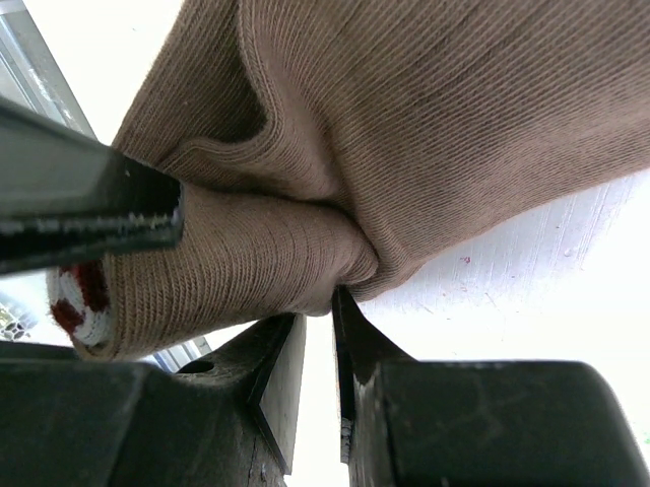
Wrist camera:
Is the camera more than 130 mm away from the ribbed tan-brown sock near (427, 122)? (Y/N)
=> N.
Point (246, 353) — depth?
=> Approximately 83 mm.
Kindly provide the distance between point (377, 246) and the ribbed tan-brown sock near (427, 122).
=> Approximately 45 mm.
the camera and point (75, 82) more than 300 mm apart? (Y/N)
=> N.
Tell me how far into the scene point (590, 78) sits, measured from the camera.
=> Approximately 63 mm.
